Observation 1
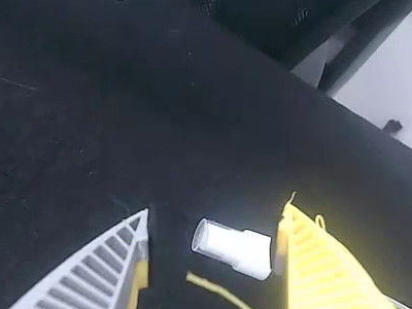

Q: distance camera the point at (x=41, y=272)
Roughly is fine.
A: Estimated at 0.20m.
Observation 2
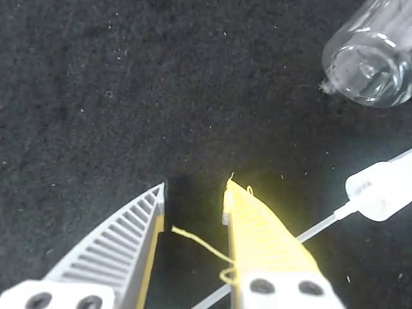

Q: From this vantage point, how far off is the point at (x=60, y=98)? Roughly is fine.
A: Looks like 0.14m.
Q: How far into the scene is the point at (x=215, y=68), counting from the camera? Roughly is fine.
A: The point at (x=215, y=68) sits about 0.15m away.
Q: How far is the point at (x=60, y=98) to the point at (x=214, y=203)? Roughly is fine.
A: About 0.09m apart.
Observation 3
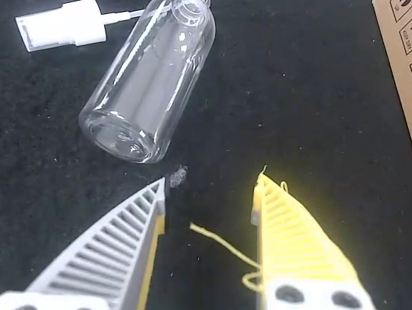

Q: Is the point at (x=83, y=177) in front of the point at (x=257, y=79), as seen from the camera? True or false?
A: true
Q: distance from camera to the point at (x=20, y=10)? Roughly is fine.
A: Close to 0.21m.
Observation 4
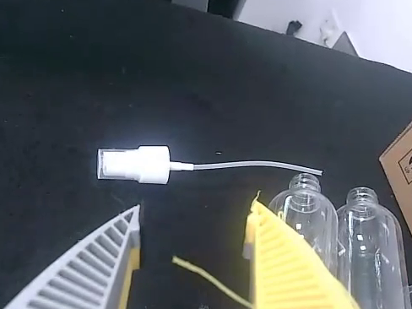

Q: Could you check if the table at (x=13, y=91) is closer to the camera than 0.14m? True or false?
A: false
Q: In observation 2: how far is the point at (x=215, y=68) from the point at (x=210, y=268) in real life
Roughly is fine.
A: My estimate is 0.10m.
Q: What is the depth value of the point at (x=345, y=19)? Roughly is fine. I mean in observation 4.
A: Depth: 1.68m.
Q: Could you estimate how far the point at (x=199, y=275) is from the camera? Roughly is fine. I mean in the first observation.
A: About 0.24m.
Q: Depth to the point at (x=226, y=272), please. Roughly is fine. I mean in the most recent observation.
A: 0.21m from the camera.
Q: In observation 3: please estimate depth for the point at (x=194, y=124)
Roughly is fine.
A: About 0.21m from the camera.
